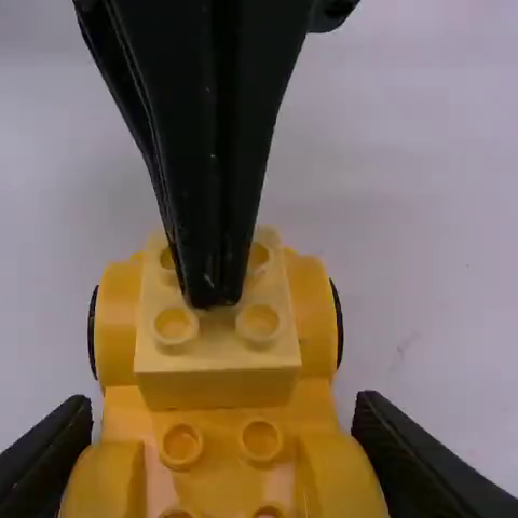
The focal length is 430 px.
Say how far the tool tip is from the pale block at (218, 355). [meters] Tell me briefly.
The pale block at (218, 355) is located 0.024 m from the end effector's fingertips.

